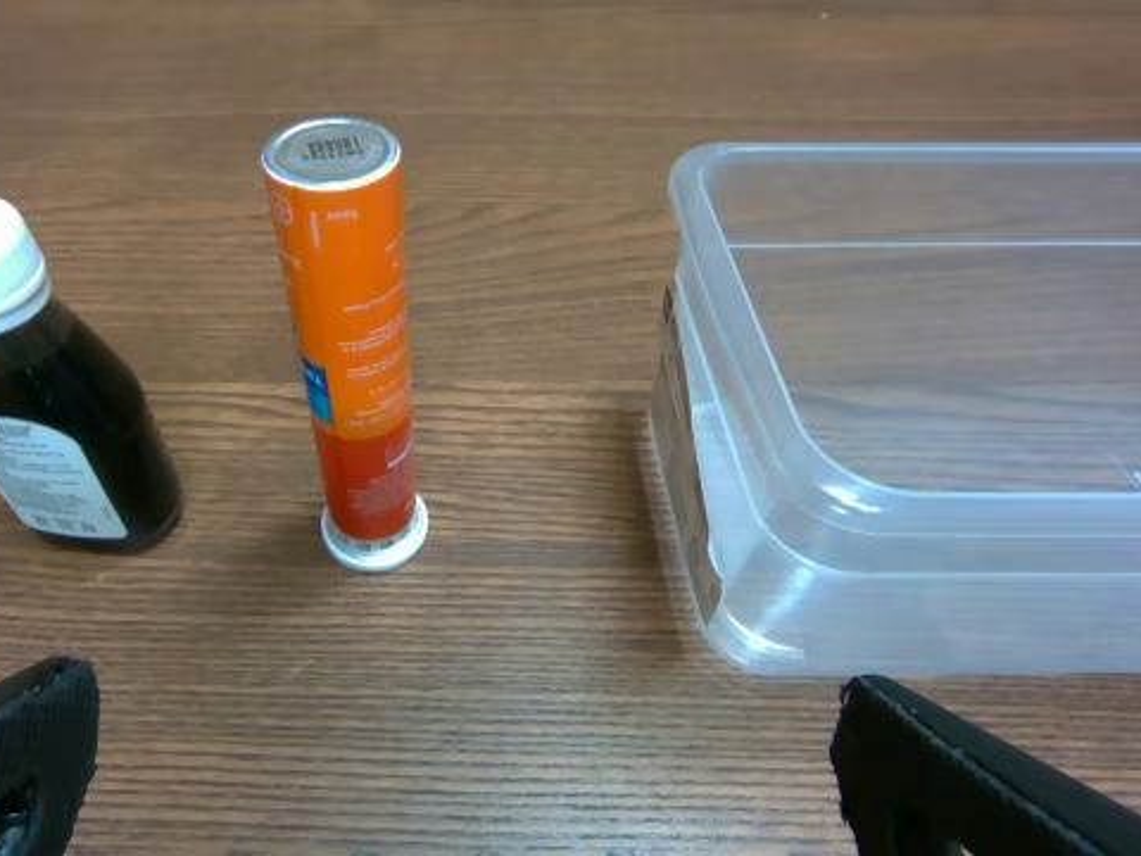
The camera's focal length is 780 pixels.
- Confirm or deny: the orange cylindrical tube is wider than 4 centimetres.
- no
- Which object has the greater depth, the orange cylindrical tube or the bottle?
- the bottle
